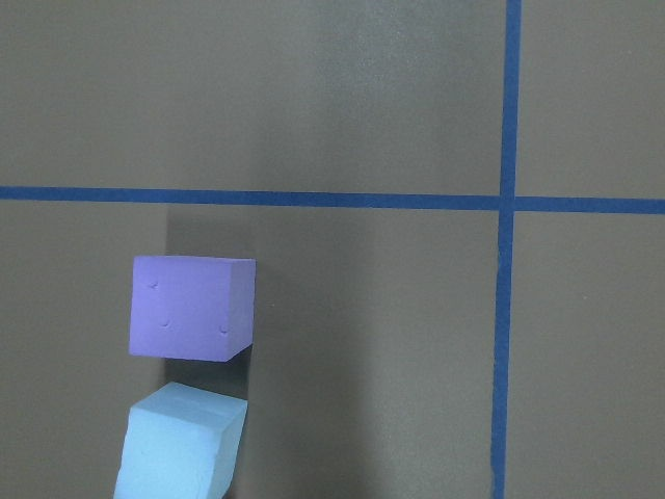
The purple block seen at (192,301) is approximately 8 centimetres in width.
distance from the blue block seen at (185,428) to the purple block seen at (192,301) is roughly 8 centimetres
